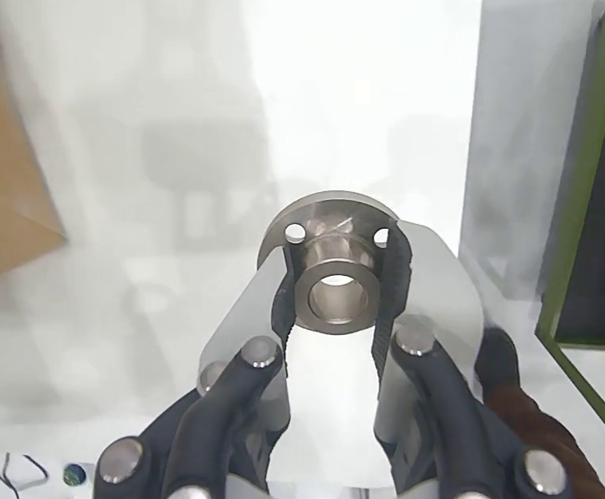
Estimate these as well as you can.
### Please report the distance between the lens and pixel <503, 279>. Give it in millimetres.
836mm

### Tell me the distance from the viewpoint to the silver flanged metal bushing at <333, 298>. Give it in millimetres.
140mm

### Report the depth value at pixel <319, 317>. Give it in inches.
5.6in

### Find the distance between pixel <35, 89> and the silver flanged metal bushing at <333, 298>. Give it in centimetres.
22.8cm

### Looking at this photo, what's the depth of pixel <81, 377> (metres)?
0.313m

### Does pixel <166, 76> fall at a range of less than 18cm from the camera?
no

